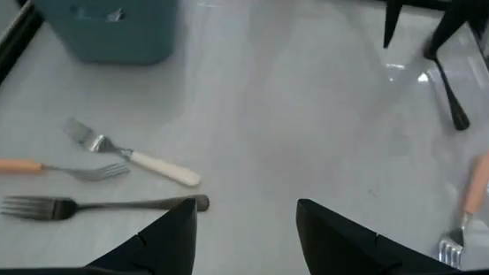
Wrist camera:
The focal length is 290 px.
Prompt: what's the side-to-side gap from the fingers to the dark fork @ (38, 208)
Response: Left: 20.3 cm.

Prompt: how far do I still have to push forward to be even with the white handle @ (179, 173)
Response: Around 21.9 cm.

Prompt: Along the gripper's pointing direction, would the dark fork @ (38, 208) lie beyond a 10 cm advance? Answer yes or no.
Response: Yes.

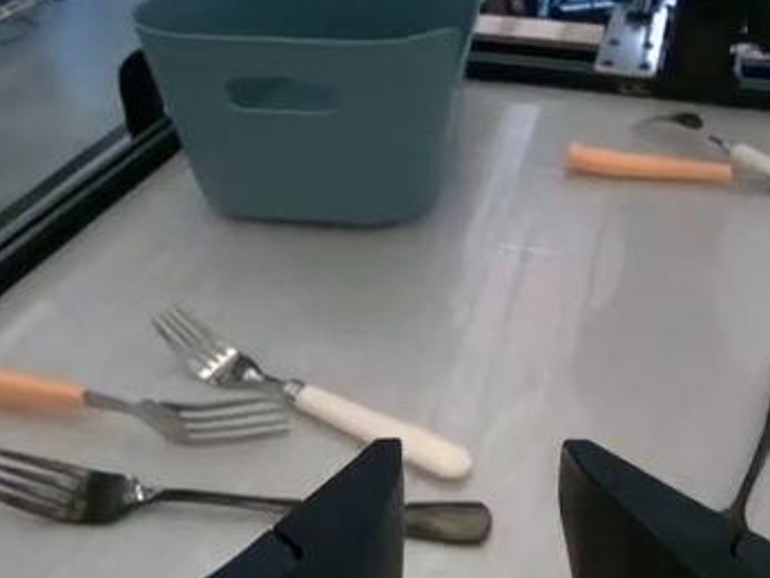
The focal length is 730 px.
Prompt: what's the side-to-side gap from the fingers to the dark fork @ (74, 494)
Response: Left: 14.9 cm.

Prompt: how far do I still have to push forward to be even with the dark fork @ (74, 494)
Response: Around 15.8 cm.

Prompt: Along the gripper's pointing direction, would the white handle @ (440, 458) lie beyond a 40 cm advance? Answer yes or no.
Response: No.

